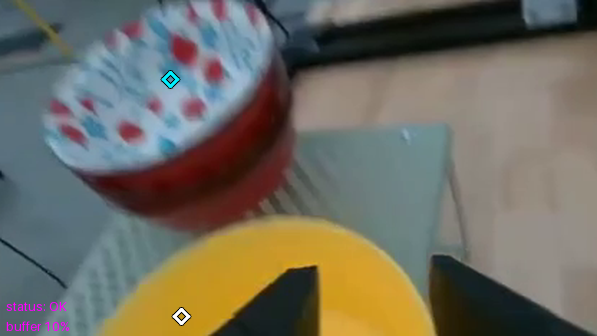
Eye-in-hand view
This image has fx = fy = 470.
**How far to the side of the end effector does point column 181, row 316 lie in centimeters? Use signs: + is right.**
-6.5

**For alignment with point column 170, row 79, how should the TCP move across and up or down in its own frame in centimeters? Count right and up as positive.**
(-10.0, 2.5)

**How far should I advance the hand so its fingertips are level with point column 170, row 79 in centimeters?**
17.4

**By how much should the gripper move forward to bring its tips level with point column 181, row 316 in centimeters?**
5.3

